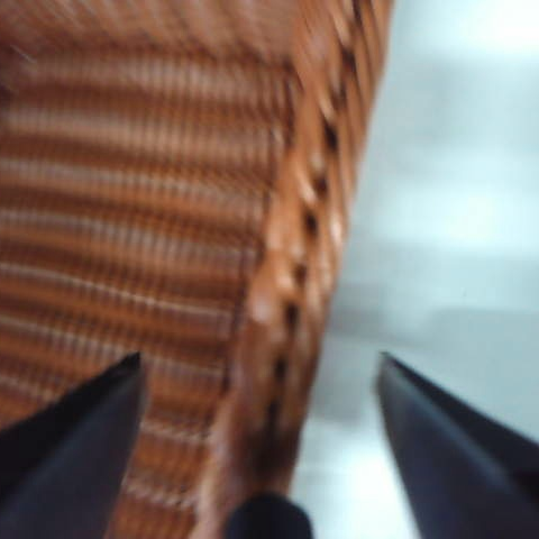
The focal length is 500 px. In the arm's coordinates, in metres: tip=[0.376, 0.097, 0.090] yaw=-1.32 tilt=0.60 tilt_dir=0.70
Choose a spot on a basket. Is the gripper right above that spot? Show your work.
Basket: pixel (286, 257)
Where the gripper would land: (265, 389)
Error right in the picture ≈ 0.005 m
Error up in the picture ≈ 0.032 m
Picture right, in the arm's axes = (cos(yaw), sin(yaw)) = (cos(-1.32), sin(-1.32)) = (0.248, -0.969)
Picture up, in the arm's axes = (-sin(yaw), cos(yaw)) = (0.969, 0.248)
Move = error right × picture right + error up × picture up = 0.005 × (0.248, -0.969) + 0.032 × (0.969, 0.248) = (0.032, 0.003) m
Target = tip + move = (0.376, 0.097) + (0.032, 0.003) = (0.408, 0.100) m
Length of the move = √(0.032² + 0.003²) = 0.032 m
Lined up (within 0.02 m)? 0.032 ≥ 0.02, so no
